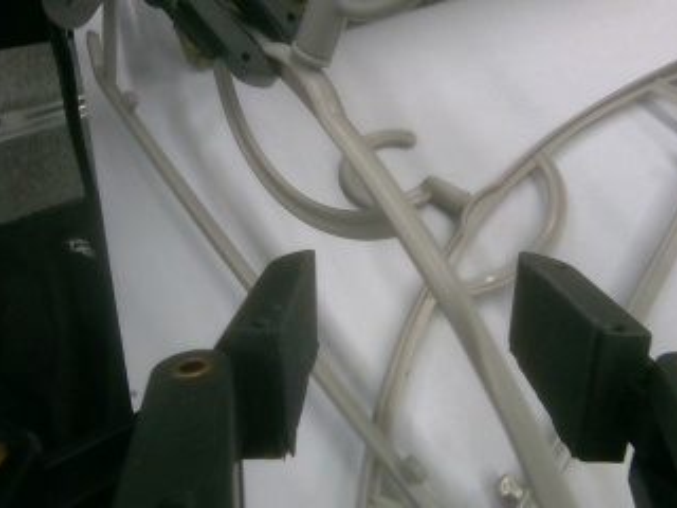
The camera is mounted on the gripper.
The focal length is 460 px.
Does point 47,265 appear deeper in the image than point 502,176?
Yes.
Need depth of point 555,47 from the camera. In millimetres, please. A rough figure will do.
326 mm.
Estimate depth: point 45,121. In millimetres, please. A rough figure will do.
1286 mm.
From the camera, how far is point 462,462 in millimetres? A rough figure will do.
197 mm.
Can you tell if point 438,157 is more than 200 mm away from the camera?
Yes.
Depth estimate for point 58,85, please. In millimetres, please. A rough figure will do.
1352 mm.
